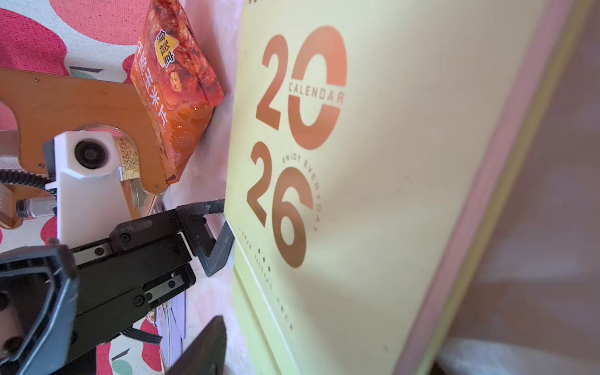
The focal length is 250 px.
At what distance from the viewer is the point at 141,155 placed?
0.423 metres

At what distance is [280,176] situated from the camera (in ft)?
0.347

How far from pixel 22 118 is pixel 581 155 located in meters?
0.541

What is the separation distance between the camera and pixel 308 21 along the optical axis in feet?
0.281

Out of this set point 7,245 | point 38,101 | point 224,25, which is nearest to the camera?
point 224,25

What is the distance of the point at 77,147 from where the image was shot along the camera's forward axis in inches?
6.10

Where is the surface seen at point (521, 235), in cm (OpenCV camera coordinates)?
(5.4, 1.1, 6.1)

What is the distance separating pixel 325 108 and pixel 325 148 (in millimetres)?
12

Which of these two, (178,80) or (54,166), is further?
(178,80)

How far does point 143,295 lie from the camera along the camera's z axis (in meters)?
0.163

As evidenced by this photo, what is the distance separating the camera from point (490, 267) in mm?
66

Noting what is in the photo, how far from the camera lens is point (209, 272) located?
19.6cm

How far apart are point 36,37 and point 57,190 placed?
374 mm

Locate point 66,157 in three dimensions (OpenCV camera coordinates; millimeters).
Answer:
(-138, -16, 149)

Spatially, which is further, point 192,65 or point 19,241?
point 19,241

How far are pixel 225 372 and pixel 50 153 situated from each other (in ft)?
0.781

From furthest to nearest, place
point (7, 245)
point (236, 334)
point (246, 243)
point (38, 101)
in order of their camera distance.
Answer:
point (7, 245)
point (38, 101)
point (236, 334)
point (246, 243)

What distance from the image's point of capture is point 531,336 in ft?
0.201

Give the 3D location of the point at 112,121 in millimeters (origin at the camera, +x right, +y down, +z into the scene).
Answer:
(-307, -101, 411)

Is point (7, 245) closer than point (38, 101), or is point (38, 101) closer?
point (38, 101)

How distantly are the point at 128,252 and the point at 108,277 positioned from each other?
18mm

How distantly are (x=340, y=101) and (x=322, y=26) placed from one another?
25 millimetres

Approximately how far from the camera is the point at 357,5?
0.222 ft
